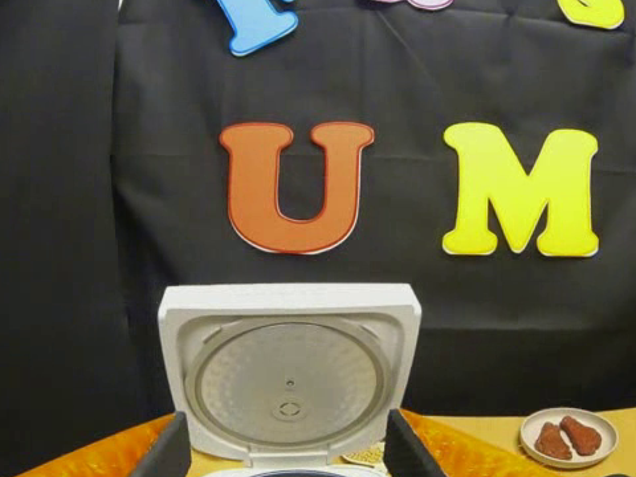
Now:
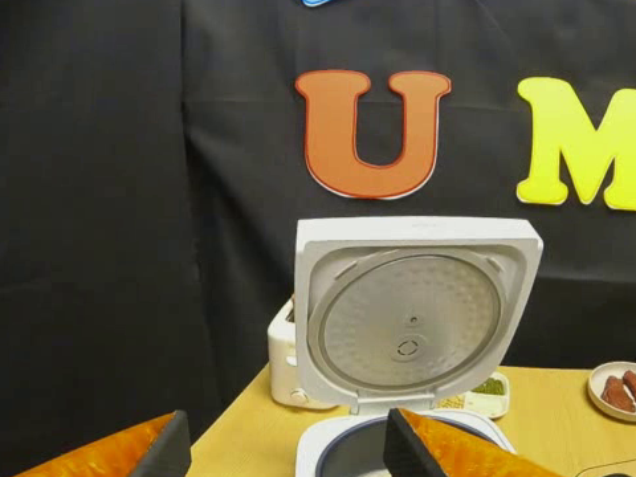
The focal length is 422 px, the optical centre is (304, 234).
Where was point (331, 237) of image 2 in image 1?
[193, 305]
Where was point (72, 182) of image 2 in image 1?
[1, 231]
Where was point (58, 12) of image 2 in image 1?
out of view
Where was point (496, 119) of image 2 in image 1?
[421, 169]
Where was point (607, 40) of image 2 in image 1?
[542, 78]
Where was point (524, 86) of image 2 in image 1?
[450, 133]
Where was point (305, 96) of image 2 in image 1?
[229, 149]
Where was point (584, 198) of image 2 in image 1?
[516, 246]
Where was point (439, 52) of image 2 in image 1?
[363, 100]
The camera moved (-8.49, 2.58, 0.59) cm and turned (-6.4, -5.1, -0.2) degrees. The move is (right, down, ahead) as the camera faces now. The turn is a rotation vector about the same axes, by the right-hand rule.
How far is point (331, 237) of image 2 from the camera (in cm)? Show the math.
In image 1: (193, 305)
Lens distortion: too large to triangulate
Depth by eye: about 34.4 cm
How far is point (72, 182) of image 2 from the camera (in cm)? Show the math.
In image 1: (1, 231)
Lens distortion: too large to triangulate
Depth by eye: about 67.6 cm
